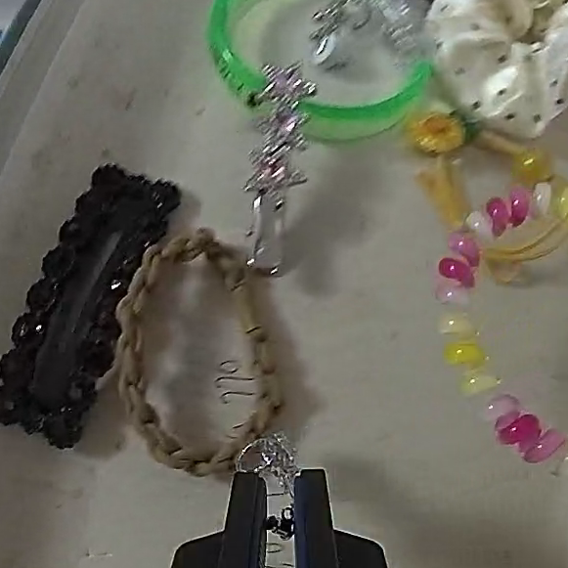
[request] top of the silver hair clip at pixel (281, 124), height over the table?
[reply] around 2.3 cm
